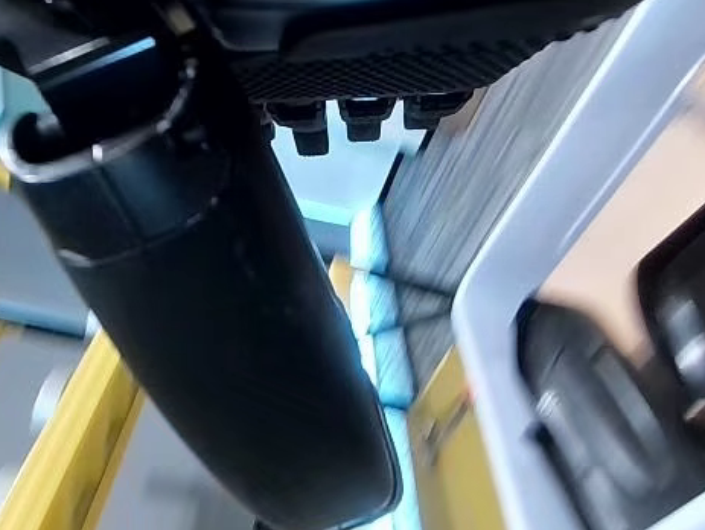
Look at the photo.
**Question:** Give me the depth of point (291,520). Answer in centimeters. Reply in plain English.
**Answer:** Somewhere near 7.7cm.

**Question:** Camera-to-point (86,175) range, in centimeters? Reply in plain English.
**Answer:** About 4.7cm.

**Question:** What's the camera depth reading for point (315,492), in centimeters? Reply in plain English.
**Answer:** 7.4cm, roughly.

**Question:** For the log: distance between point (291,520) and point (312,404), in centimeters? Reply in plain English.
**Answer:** It's about 2.6cm.

